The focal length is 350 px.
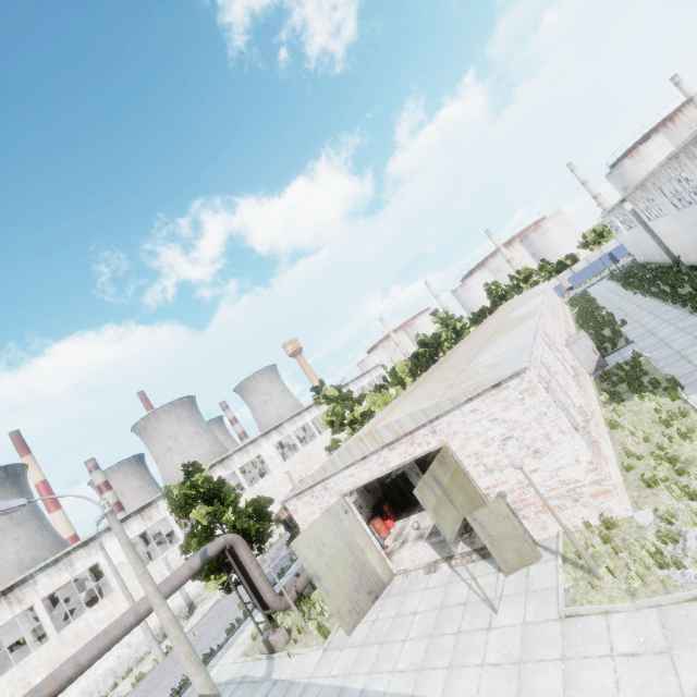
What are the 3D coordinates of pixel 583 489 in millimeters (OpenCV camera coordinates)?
(6882, 4135, 10219)

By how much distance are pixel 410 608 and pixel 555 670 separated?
578 centimetres

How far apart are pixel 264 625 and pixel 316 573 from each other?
23.1 feet

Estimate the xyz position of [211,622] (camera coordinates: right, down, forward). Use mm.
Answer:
(-9462, 18961, 24125)

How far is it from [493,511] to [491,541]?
0.94 metres

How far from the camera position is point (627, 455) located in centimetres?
1202

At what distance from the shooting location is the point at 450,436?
39.1 ft

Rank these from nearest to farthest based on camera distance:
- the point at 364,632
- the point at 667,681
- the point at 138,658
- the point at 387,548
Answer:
the point at 667,681
the point at 364,632
the point at 387,548
the point at 138,658

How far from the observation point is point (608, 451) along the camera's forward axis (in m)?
12.2

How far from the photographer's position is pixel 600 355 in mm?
20688

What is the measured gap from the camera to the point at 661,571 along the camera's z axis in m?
7.81

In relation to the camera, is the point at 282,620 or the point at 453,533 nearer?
the point at 453,533

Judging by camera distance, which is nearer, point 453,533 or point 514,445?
point 453,533

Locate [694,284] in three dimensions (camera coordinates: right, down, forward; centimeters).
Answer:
(2360, -435, 2378)

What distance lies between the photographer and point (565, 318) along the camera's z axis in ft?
114

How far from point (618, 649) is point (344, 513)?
9519 millimetres

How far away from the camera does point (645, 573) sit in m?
8.02

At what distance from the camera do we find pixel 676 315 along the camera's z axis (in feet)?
69.9

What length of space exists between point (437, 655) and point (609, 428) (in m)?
10.9

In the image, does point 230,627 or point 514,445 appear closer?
point 514,445

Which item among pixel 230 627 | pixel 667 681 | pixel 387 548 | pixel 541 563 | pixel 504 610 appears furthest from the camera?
pixel 230 627

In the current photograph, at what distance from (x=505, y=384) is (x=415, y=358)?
34.5 m

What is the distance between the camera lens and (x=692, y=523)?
8.01 metres
